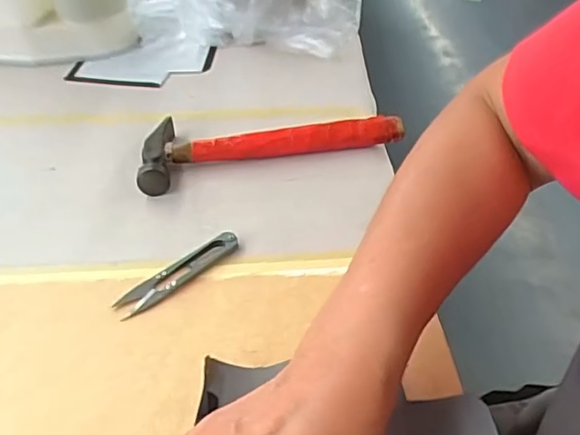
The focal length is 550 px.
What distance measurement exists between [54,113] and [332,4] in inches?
13.56

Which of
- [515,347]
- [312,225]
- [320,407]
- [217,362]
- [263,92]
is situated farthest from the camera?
[515,347]

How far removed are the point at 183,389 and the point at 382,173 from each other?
0.875 feet

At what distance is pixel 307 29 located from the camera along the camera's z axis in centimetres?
66.8

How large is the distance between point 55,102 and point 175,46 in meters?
0.19

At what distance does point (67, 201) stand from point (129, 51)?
288 mm

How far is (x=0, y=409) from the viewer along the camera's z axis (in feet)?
1.09

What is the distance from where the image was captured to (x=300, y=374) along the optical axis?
255mm

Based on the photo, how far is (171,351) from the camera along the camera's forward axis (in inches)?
14.13

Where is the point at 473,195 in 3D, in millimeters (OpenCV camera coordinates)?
(108, -13, 325)

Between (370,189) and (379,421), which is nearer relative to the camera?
(379,421)

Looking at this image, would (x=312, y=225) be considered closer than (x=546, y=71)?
No

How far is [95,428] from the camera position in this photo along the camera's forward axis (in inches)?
12.59

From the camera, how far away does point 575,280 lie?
4.248 ft

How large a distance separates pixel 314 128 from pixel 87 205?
21.7cm

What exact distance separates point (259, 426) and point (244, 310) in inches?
5.96

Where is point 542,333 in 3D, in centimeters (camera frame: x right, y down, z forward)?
(58.7, 27.0, 128.9)

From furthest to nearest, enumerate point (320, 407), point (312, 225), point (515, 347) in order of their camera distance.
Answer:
point (515, 347)
point (312, 225)
point (320, 407)

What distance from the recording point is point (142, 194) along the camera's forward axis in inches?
19.03

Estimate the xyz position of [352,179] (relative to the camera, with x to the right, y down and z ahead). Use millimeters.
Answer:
(56, -34, 496)

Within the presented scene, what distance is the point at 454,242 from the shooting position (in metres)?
0.31

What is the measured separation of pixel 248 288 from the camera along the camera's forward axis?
401 millimetres

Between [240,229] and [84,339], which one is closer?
[84,339]
